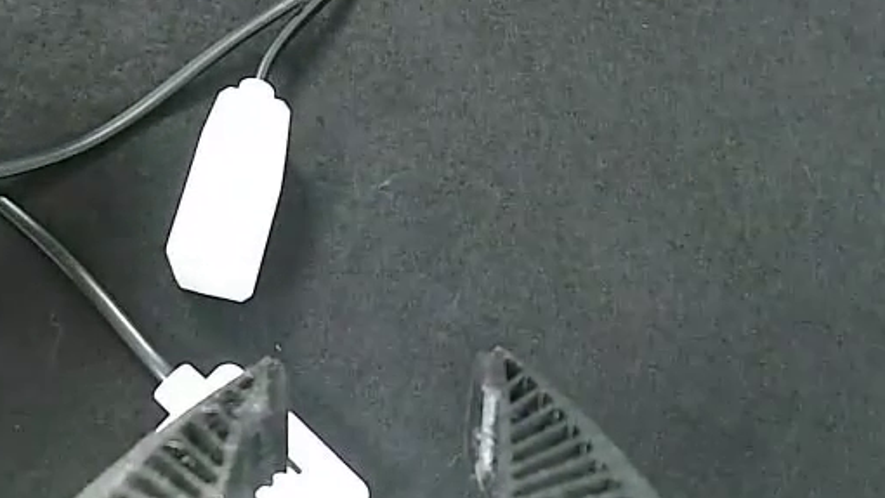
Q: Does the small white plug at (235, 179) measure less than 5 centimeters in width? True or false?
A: true
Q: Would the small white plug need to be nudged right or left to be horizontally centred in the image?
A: right
